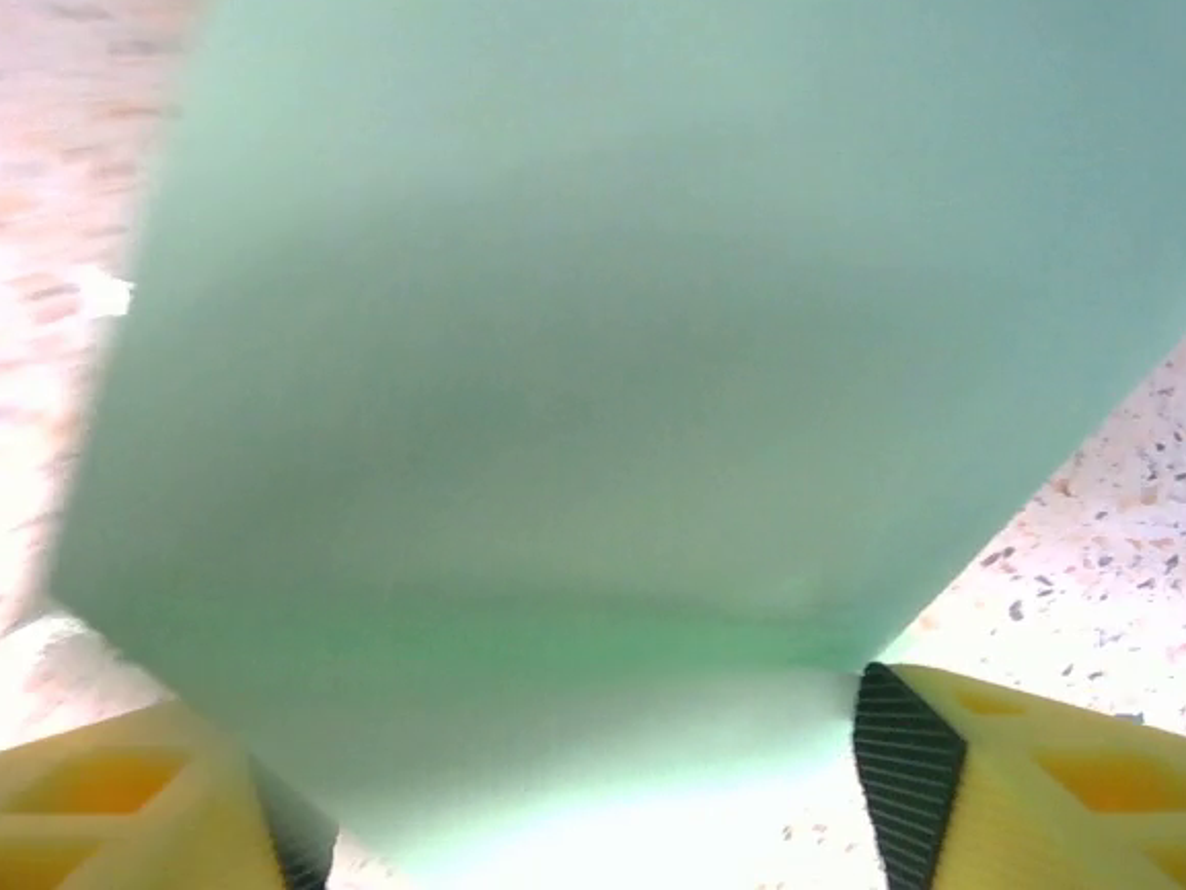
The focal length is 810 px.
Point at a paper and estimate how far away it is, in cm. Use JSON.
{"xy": [638, 278], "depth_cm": 10.1}
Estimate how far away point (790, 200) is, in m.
0.099
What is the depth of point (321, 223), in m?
0.099
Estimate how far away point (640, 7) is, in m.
0.092
